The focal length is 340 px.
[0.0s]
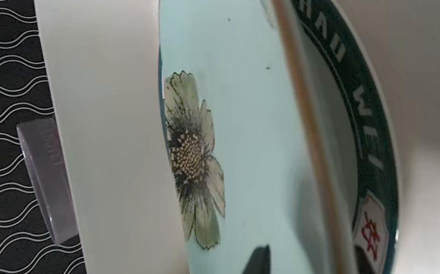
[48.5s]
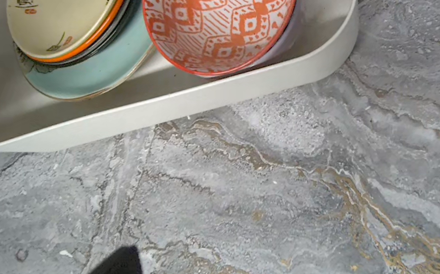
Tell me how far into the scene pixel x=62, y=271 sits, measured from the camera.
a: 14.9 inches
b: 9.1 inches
a
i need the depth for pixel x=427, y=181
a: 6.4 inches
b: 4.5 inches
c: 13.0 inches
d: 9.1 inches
d
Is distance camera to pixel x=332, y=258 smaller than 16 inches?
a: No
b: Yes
b
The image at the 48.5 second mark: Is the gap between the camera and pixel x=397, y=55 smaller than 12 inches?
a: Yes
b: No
a
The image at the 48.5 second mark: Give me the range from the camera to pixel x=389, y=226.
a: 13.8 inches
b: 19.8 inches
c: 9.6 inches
c
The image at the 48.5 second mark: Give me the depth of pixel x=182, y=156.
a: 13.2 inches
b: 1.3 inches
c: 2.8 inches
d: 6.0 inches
a
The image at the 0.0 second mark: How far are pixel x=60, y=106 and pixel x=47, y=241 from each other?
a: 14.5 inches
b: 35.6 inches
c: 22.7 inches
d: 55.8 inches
c
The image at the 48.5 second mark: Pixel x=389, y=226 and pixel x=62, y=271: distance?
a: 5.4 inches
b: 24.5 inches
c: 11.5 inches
c
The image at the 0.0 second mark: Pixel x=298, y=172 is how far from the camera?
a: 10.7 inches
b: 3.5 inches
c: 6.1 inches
b
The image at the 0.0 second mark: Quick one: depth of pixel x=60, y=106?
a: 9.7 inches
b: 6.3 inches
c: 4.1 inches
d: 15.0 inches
a
